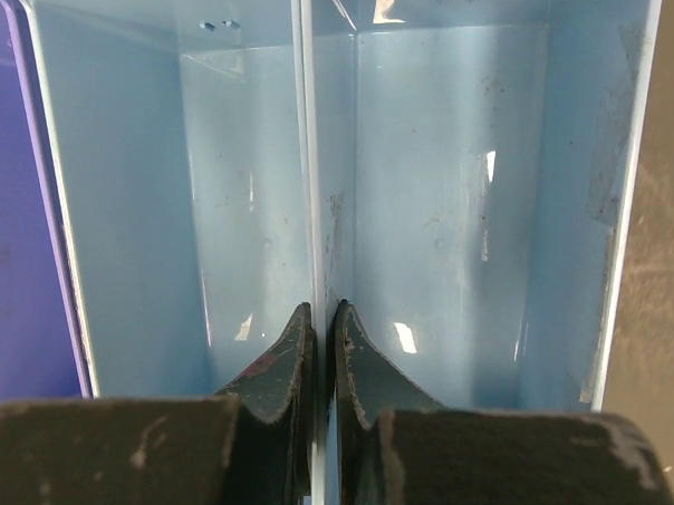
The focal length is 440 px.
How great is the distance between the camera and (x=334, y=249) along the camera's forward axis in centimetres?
13.8

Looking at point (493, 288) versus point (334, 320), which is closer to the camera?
point (334, 320)

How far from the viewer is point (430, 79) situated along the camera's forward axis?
6.32 inches

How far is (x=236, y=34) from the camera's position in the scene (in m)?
0.158

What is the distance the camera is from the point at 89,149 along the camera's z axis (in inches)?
5.61

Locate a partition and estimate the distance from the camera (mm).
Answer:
(308,151), 113 mm

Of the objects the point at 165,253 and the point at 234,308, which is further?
the point at 234,308

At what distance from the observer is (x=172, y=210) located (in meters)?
0.182

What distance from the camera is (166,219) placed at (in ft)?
0.585

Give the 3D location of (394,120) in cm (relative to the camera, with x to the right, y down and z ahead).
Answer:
(2.2, -5.0, 16.7)

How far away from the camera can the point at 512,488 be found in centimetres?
3.0

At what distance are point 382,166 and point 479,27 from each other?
0.059 meters

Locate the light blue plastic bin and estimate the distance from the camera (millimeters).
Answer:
(451, 184), 168 millimeters

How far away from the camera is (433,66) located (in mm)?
159

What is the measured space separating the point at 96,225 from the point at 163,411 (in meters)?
0.135

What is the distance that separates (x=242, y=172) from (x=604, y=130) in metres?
0.132

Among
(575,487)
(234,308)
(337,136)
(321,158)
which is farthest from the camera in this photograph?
(234,308)

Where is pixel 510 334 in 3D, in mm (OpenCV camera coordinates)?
(71, 34, 178)

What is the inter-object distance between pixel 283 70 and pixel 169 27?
4.3 cm
